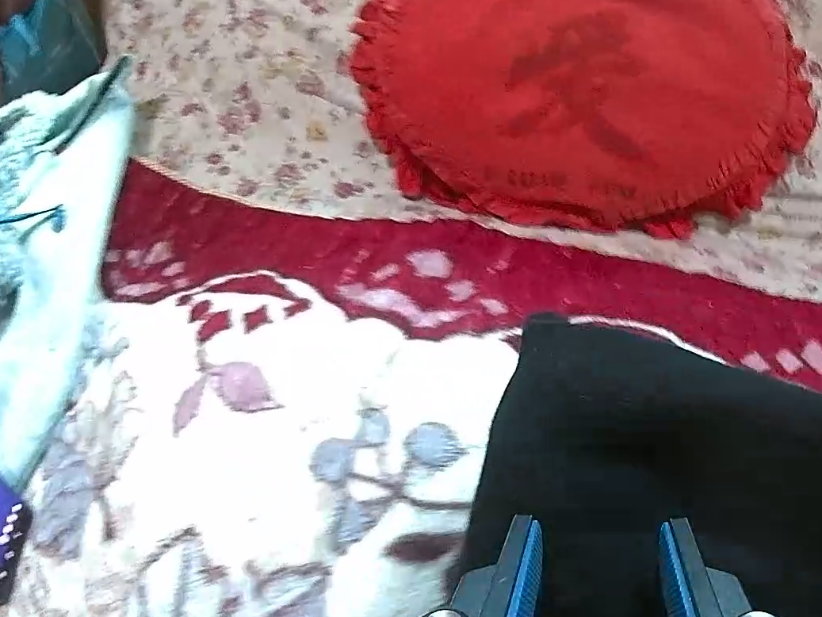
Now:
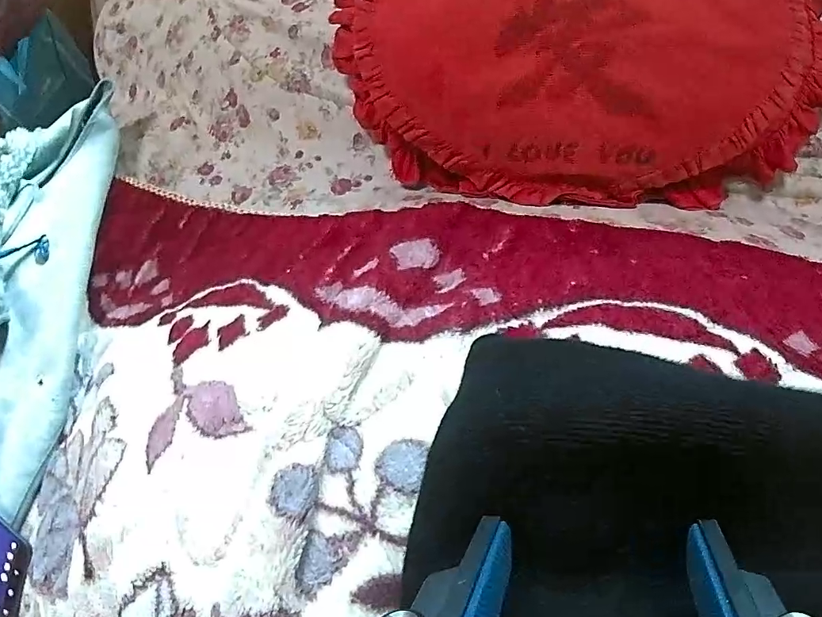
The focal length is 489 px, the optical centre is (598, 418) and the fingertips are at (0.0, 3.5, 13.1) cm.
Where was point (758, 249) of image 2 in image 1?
[723, 281]
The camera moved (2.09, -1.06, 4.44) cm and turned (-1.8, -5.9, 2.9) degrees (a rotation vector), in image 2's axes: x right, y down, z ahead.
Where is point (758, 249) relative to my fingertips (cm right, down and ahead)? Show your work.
In image 1: (723, 281)
Lens distortion: too large to triangulate
Estimated depth ≈ 30.2 cm
Right of the camera ≈ 10.8 cm
Down from the camera ≈ -11.3 cm
From the fingertips = (right, down, depth) - fingertips = (10.8, -11.3, 30.2) - (0.0, 3.5, 13.1) = (10.8, -14.8, 17.1) cm
Would closing now pinch that exact spot? no
